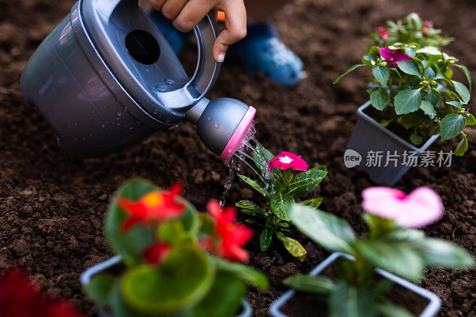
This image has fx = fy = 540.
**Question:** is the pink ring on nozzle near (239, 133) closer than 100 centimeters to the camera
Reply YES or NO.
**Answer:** YES

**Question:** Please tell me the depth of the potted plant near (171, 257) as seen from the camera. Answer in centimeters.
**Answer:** 39.9 centimeters

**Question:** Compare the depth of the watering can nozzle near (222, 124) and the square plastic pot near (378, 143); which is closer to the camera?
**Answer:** The watering can nozzle

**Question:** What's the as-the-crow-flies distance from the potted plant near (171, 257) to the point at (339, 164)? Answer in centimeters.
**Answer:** 36.8 centimeters

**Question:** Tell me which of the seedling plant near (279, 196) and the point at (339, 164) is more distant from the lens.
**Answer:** The point at (339, 164)

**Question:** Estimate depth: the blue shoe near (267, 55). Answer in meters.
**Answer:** 0.872 meters

